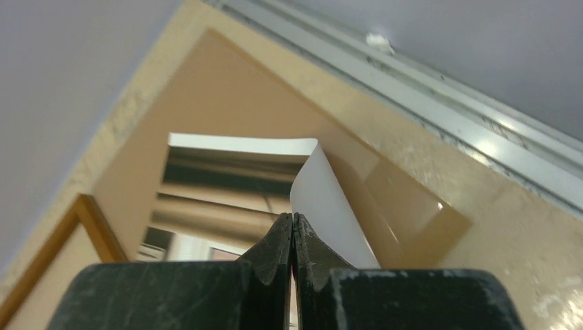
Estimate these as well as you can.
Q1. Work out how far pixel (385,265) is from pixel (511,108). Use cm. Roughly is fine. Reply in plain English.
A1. That's roughly 20 centimeters.

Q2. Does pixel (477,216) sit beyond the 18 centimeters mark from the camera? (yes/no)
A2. Yes.

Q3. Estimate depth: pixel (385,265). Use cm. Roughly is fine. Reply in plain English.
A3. The depth is 26 centimeters.

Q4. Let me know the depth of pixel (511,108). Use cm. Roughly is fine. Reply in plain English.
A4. About 29 centimeters.

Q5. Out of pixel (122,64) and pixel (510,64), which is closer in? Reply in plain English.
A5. Pixel (510,64), I think.

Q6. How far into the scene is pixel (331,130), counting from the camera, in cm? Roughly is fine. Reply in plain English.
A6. Its depth is about 31 centimeters.

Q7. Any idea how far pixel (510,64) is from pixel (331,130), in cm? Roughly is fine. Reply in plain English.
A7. approx 17 centimeters

